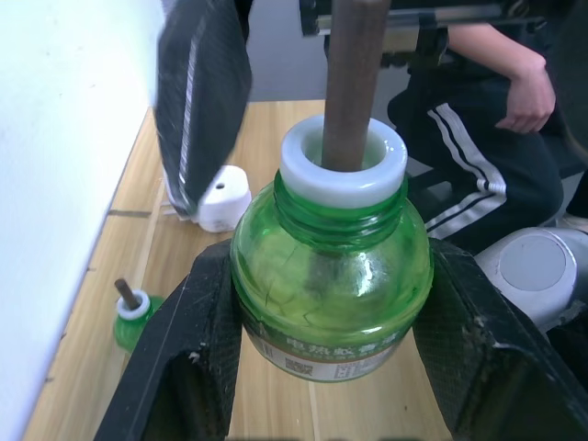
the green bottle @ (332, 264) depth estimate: 6.3 cm.
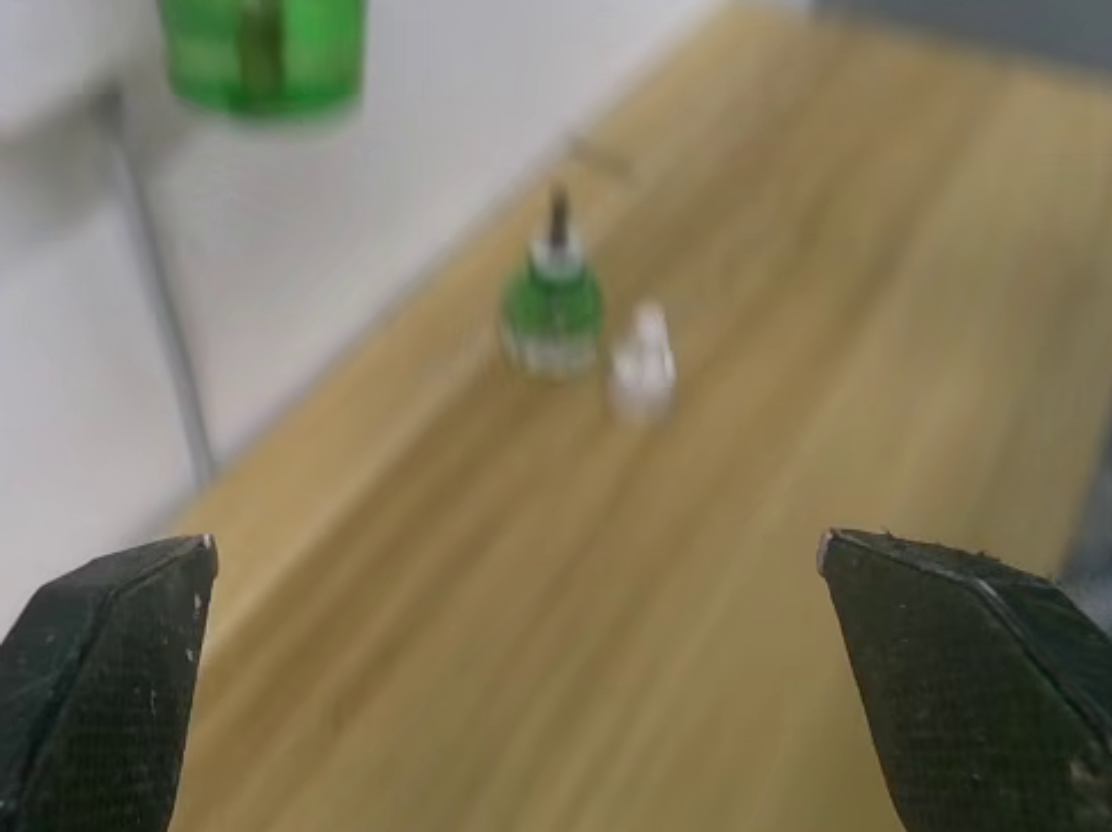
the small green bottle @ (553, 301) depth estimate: 39.8 cm.
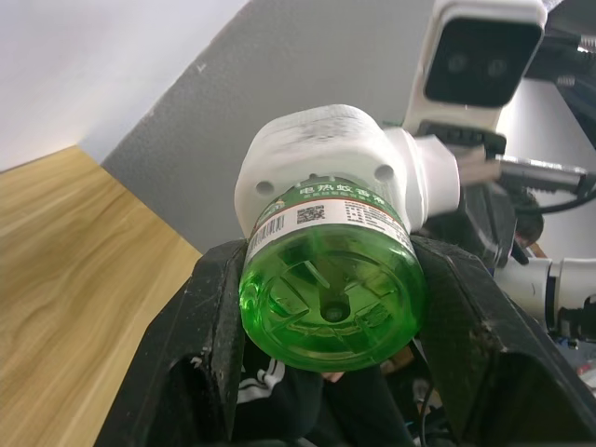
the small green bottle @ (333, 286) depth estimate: 8.0 cm.
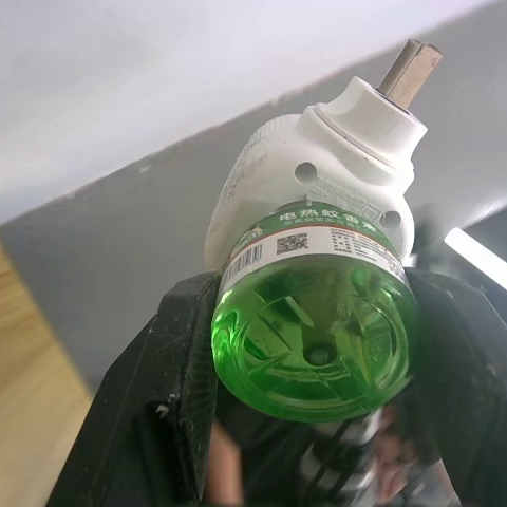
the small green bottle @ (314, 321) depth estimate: 7.8 cm.
